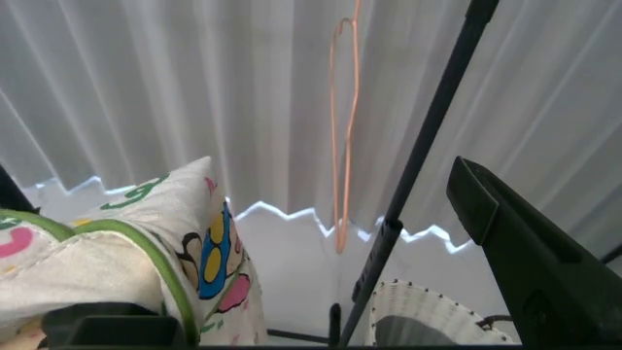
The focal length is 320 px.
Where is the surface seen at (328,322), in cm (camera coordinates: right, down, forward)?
(7.0, 52.7, 110.1)

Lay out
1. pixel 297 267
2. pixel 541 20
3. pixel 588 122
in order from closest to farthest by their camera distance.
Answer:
pixel 541 20, pixel 588 122, pixel 297 267

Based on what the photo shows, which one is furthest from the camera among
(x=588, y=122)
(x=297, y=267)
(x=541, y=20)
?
(x=297, y=267)

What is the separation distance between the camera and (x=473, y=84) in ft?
2.988

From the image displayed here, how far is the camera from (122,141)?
1.198 m

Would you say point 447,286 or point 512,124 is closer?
point 512,124

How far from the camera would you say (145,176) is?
133.9 cm

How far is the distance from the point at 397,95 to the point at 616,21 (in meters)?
0.540

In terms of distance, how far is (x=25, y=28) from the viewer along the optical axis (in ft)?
3.090

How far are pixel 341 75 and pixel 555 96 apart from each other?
623 mm

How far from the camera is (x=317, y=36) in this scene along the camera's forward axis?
2.878 feet

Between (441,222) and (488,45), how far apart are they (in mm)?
777

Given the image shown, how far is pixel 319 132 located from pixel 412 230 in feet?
2.157

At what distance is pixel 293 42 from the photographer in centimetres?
89.9

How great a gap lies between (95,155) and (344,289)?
115.4 centimetres

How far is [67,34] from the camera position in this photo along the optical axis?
93.7cm

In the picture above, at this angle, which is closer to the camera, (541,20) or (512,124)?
(541,20)

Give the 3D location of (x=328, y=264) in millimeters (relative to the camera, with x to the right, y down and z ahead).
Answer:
(80, 371, 1270)

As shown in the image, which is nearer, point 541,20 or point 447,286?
point 541,20

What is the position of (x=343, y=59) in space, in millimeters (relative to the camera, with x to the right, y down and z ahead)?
(103, -331, 915)

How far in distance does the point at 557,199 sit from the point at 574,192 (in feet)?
0.190

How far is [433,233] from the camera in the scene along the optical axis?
1.422m

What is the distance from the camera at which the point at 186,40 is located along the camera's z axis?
931mm
